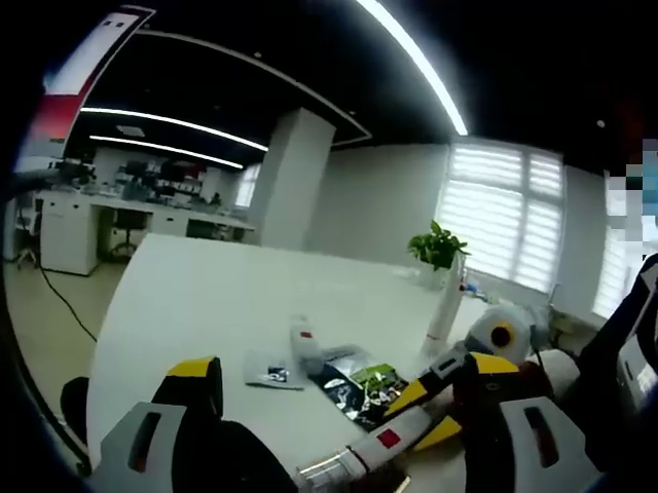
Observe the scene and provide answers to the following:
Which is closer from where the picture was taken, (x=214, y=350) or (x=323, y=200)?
(x=214, y=350)

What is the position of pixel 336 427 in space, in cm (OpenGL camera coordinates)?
(-0.2, -15.5, -15.8)

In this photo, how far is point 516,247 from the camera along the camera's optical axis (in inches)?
76.78

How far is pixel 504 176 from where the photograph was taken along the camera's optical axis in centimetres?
205.2

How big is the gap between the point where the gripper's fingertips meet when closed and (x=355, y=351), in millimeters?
209

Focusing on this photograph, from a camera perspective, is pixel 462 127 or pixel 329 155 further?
pixel 329 155

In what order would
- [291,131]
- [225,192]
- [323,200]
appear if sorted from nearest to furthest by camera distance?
[291,131]
[323,200]
[225,192]

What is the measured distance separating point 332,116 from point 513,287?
11.706 feet

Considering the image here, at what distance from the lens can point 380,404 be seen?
198 millimetres

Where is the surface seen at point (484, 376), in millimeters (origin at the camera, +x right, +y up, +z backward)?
(60, -48, -66)

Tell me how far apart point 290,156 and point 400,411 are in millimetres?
3278

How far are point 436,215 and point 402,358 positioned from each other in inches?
109.75

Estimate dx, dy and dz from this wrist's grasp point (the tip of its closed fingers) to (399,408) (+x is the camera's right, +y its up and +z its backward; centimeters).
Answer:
(5.7, -8.3, -3.3)

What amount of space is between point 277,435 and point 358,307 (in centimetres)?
41.8

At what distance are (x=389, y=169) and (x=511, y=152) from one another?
199.5cm

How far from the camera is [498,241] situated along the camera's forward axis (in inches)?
83.56

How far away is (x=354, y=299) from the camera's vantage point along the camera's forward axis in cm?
59.6

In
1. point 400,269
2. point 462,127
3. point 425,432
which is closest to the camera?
point 425,432

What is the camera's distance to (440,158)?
2.69 metres

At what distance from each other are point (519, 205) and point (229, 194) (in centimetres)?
599.1

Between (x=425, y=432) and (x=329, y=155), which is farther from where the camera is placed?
(x=329, y=155)

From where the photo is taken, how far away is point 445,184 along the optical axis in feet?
8.64

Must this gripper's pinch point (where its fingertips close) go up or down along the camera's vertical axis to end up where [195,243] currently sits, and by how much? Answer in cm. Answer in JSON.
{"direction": "up", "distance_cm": 11.2}

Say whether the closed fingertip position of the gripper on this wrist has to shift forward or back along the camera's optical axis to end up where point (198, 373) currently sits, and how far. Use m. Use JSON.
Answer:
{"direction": "back", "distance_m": 0.054}

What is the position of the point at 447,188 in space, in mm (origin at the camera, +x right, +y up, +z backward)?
(1489, 974, -2608)

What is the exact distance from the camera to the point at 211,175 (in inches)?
178.79

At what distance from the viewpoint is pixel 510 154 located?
6.426 ft
